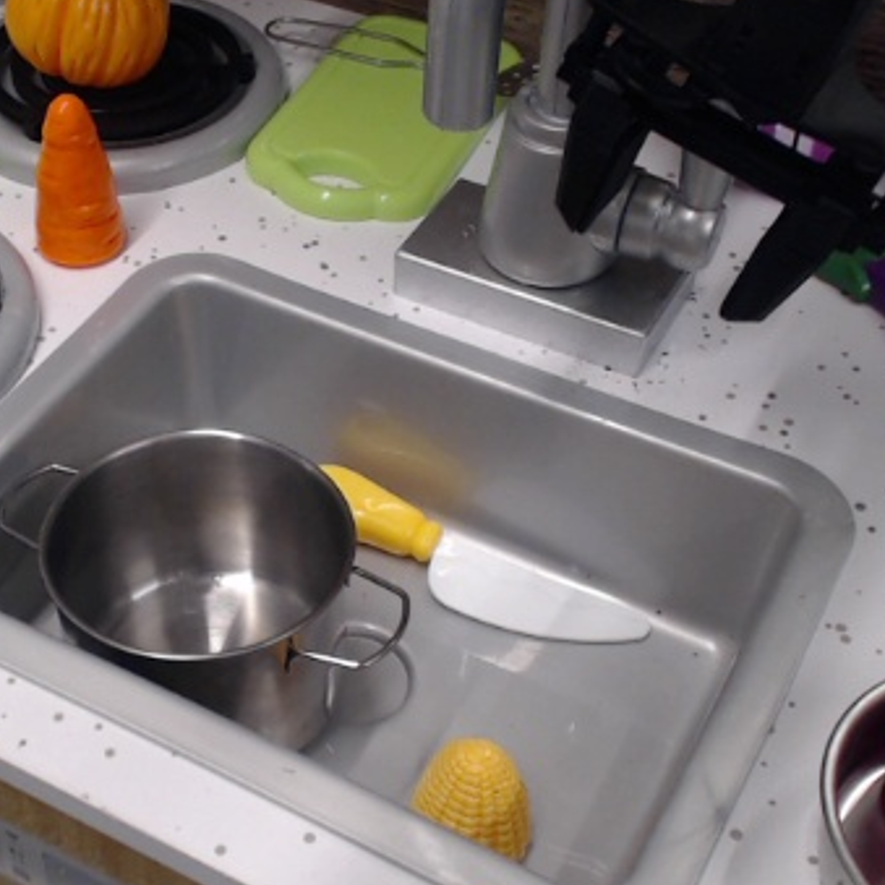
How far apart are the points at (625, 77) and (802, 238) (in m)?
0.06
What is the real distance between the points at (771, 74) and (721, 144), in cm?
3.1
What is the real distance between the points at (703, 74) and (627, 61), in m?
0.02
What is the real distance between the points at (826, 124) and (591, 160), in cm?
6.5
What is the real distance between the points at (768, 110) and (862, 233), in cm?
4.4
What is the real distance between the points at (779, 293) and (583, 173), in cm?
6.4
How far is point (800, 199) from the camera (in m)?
0.41
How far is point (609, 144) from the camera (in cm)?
43.5
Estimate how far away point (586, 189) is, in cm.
45.1
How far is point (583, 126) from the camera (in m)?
0.44
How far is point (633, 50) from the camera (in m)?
0.43
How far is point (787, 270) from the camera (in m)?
0.43
